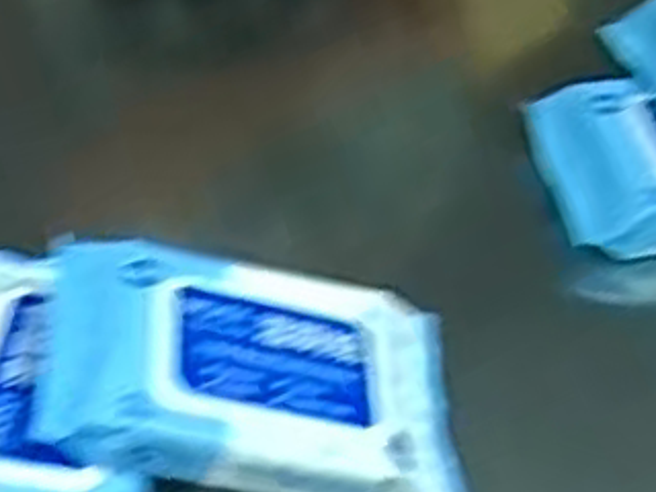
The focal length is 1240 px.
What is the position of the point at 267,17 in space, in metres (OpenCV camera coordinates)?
(-0.053, -0.195, 1.058)

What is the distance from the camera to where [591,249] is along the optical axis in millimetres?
651

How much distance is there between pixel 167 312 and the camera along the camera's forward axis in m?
0.540

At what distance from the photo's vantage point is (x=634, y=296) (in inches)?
26.99

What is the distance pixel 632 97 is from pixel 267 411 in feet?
0.924

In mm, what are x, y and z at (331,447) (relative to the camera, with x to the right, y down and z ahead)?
(0, 86, 536)

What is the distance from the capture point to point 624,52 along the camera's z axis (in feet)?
2.269

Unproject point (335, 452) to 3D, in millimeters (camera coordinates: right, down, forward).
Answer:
(2, 88, 536)

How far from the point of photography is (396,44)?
3.284ft

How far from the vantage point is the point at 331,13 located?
1033 mm

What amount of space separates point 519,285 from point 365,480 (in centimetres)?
28.6

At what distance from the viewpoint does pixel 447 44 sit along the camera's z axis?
946mm

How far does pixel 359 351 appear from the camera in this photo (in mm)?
572

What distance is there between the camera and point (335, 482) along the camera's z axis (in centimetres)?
53.6
